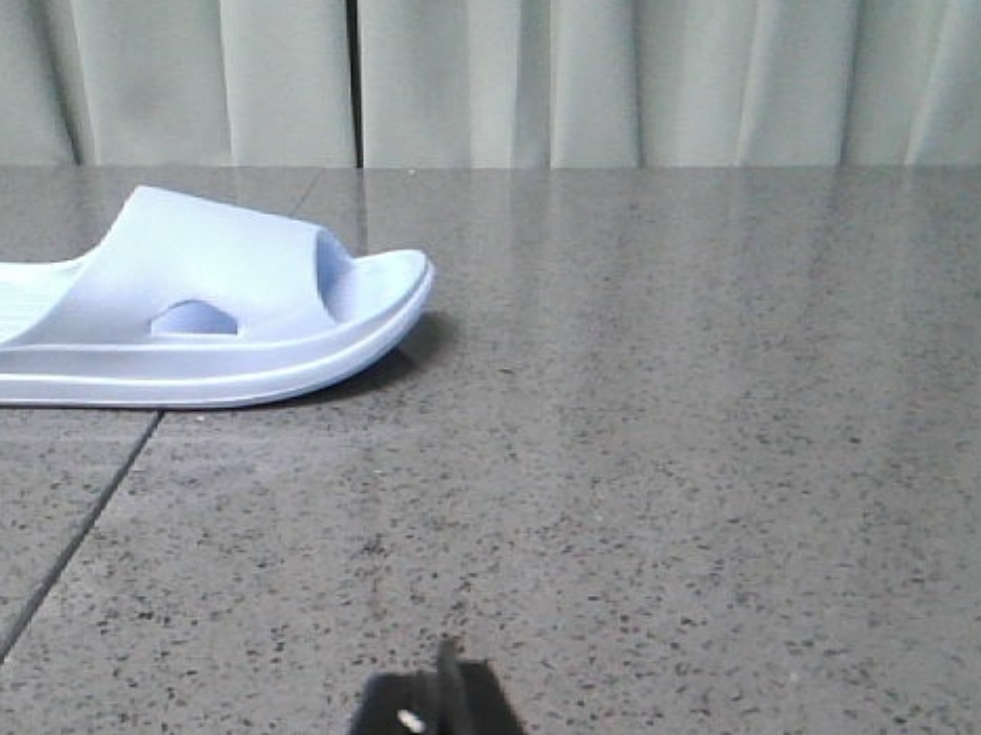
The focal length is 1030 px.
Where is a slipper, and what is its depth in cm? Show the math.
Location: (206, 303)
Opposite edges: (114, 403), (118, 214)
Apparent span = √((118 − 114)² + (403 − 214)²) = 189 px
Physical span ≈ 7.0 cm
Depth = focal length × physical span / apparent span = 1030 × 7.0 / 189 = 38.1 cm
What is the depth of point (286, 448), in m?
0.34
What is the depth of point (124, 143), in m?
0.73
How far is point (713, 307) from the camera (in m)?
0.46
